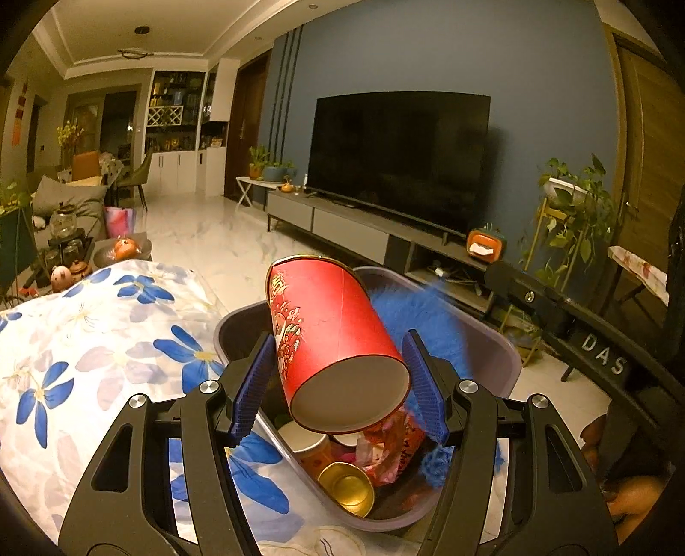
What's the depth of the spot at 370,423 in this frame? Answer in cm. 9.9 cm, roughly.
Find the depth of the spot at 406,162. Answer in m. Somewhere near 1.476 m.
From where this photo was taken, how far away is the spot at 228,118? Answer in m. Approximately 3.460 m.
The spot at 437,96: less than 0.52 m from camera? No.
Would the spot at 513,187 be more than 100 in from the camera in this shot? No.
